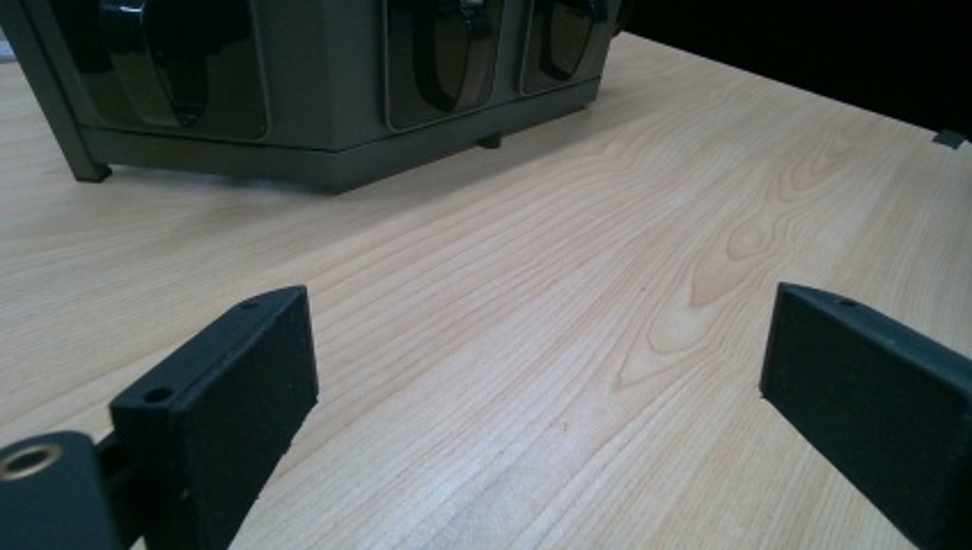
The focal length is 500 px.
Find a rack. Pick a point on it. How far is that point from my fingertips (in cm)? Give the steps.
Where the fingertips would meet: at (529, 309), depth ≈ 11.4 cm
Rack: at (319, 138), depth ≈ 25.2 cm
Forward = object depth - fingertip depth = 25.2 - 11.4 = 13.8 cm
Right of the fingertips ≈ -9.4 cm
Down from the fingertips ≈ -7.7 cm
Straight-line distance = √(forward² + right² + down²) = √(13.8² + (-9.4)² + (-7.7)²) = 18.4 cm
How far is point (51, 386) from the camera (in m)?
0.170
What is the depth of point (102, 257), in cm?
22.2
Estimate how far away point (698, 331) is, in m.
0.229
